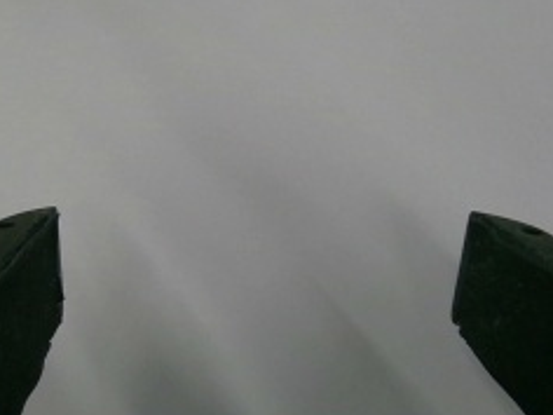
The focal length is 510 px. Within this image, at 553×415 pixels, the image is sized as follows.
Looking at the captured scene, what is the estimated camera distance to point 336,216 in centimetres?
15.1

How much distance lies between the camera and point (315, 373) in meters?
0.130

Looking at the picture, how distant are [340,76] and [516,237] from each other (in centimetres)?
10.4

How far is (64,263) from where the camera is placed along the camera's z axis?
135 millimetres

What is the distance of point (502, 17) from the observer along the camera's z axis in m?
0.197

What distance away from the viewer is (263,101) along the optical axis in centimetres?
16.8

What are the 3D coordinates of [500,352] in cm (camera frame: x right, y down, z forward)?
(3.6, 2.4, 9.0)

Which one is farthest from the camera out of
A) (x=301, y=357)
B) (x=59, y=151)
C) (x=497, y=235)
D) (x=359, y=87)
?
(x=359, y=87)

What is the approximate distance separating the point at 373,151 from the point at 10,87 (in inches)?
4.78

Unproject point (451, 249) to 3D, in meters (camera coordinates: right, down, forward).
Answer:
(0.048, 0.012, 0.151)

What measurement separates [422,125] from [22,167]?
5.00 inches

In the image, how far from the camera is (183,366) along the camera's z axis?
0.416ft

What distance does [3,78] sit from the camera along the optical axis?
0.162m

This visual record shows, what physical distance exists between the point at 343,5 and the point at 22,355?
0.166 metres

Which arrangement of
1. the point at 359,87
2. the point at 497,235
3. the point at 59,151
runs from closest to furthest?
1. the point at 497,235
2. the point at 59,151
3. the point at 359,87

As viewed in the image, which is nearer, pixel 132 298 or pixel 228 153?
pixel 132 298

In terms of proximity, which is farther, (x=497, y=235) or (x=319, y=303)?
(x=319, y=303)

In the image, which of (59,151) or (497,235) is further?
(59,151)

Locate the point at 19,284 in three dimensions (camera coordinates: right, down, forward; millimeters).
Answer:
(-39, 12, 74)

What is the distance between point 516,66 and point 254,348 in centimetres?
13.4

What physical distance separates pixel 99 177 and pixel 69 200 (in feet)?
0.038

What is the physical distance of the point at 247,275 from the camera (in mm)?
140

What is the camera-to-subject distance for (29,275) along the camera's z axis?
7.7 centimetres
